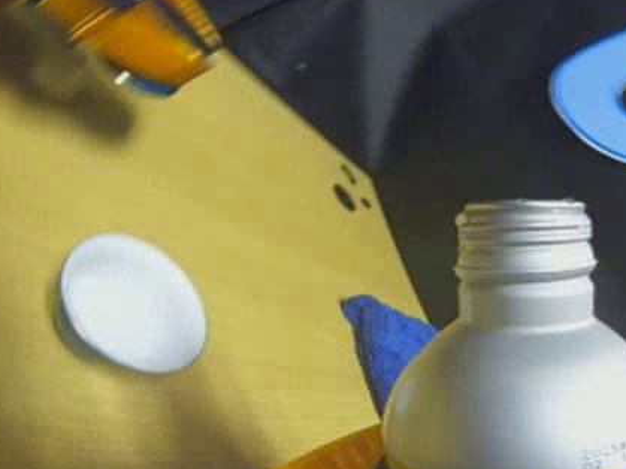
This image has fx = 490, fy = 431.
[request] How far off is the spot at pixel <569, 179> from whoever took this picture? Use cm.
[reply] 52.0
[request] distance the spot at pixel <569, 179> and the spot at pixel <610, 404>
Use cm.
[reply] 53.3
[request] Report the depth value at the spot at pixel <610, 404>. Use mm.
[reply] 70
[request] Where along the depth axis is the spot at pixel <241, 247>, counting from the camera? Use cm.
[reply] 40.5
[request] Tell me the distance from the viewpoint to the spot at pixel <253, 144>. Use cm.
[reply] 54.5
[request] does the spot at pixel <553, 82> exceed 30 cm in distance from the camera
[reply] yes
